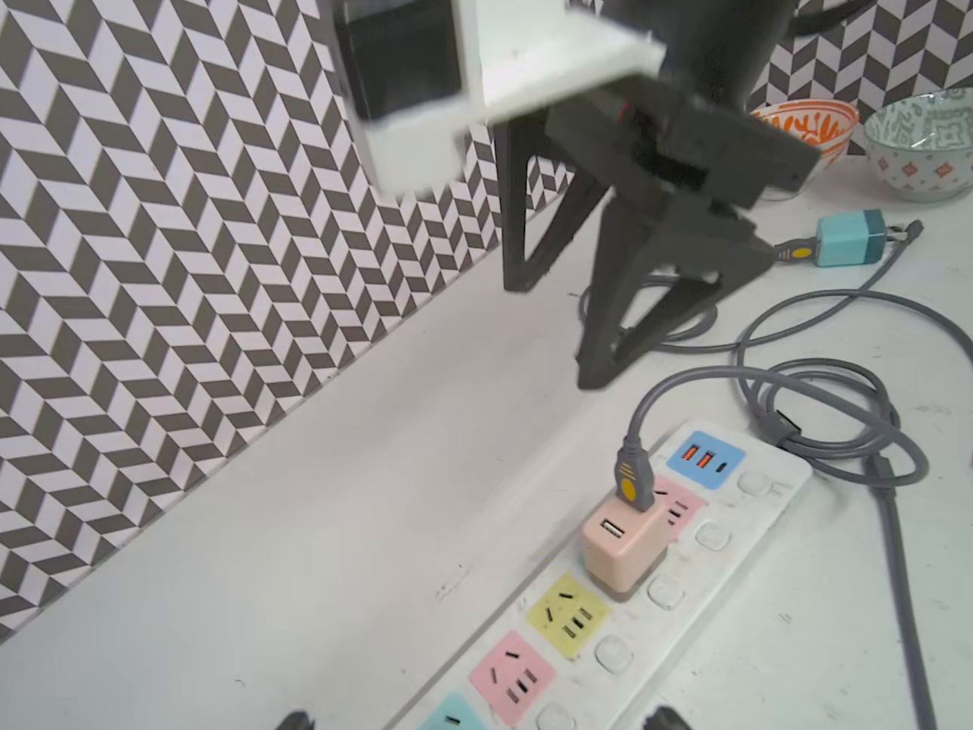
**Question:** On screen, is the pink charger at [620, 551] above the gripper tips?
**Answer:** Yes.

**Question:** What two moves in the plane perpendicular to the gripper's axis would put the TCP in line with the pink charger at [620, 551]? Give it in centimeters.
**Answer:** The sideways and vertical offset from the gripper's axis to the pink charger at [620, 551] is 8.4 centimeters to the right and 7.9 centimeters down.

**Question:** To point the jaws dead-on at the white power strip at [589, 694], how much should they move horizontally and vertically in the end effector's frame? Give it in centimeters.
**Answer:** Shift 6.8 centimeters to the right and 14.1 centimeters down.

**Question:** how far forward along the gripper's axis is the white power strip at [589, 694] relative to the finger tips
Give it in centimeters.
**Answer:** Estimated 11.5 centimeters.

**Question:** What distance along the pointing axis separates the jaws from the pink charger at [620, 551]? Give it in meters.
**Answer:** Around 0.145 meters to go.

